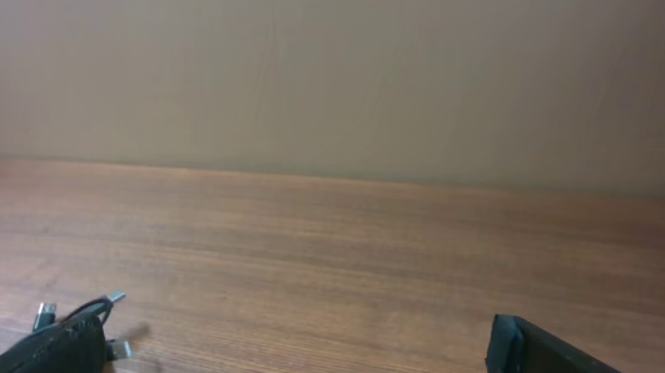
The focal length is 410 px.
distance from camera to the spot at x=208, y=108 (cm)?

I'd estimate 65.7 centimetres.

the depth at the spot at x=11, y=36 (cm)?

66.3 centimetres or so.

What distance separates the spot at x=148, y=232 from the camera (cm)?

Estimated at 50.3 centimetres.

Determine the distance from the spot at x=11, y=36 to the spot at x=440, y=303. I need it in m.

0.807 metres or so.

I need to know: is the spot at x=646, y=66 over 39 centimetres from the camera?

Yes.

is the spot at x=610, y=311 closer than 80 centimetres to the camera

Yes.

